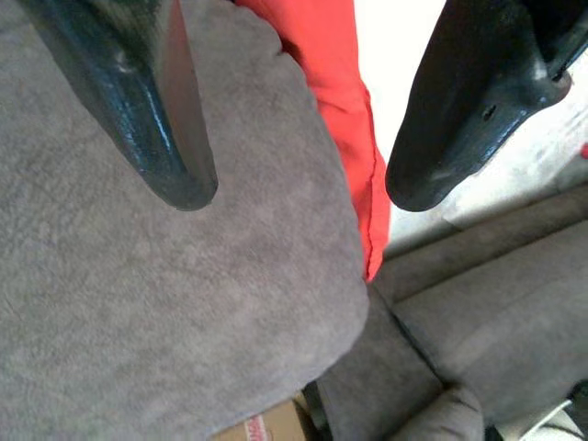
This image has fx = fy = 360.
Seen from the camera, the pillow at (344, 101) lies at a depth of 29.2 cm.
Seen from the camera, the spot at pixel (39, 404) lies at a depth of 17.8 cm.
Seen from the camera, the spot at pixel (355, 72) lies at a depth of 28.1 cm.
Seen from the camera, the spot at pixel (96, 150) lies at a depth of 16.1 cm.
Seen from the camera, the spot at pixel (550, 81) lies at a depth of 5.6 cm.
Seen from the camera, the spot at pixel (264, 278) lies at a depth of 19.4 cm.
